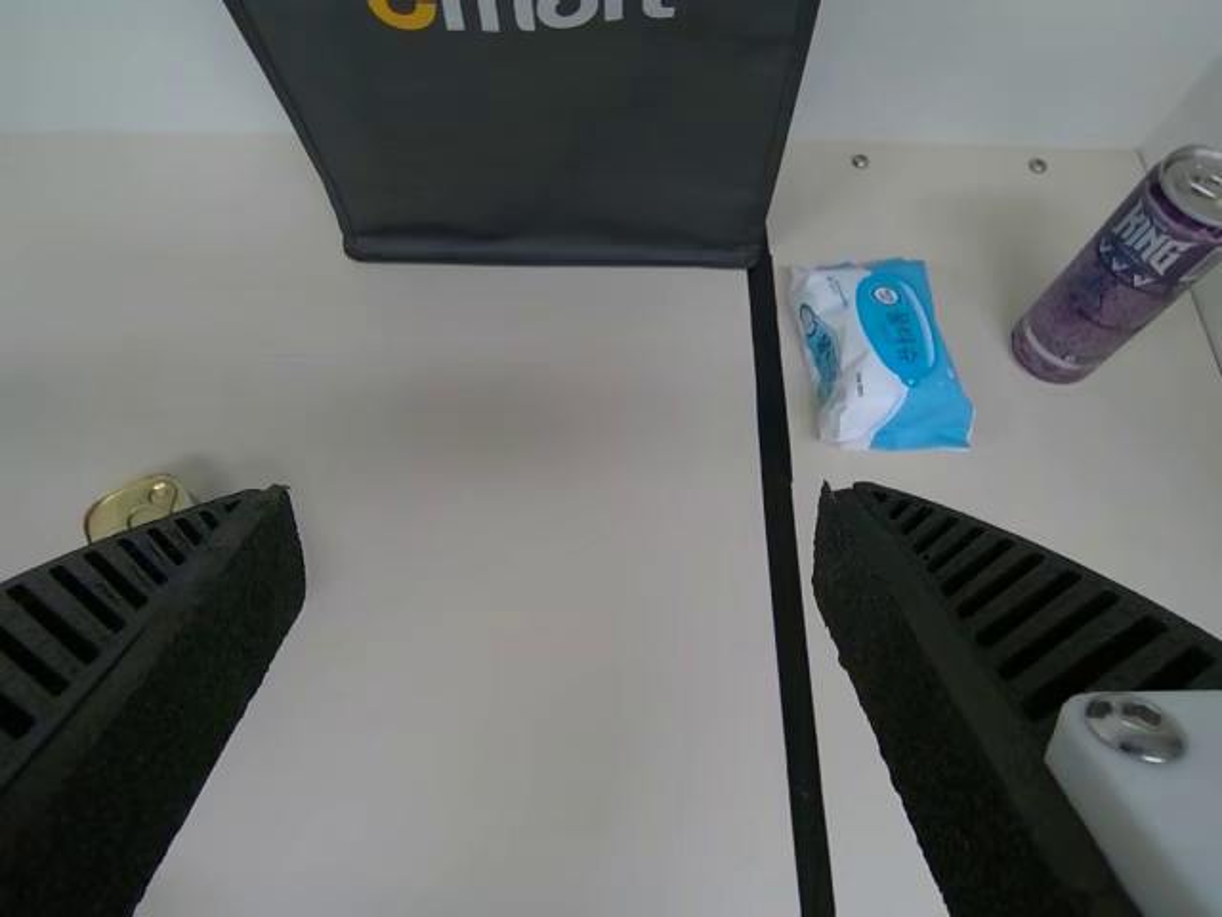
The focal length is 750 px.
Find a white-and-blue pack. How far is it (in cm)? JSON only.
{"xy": [881, 363], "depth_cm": 44.2}
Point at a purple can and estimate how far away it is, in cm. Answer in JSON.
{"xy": [1156, 247], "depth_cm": 38.7}
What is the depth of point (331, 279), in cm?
53.2
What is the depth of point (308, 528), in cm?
45.3
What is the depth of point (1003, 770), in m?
0.06
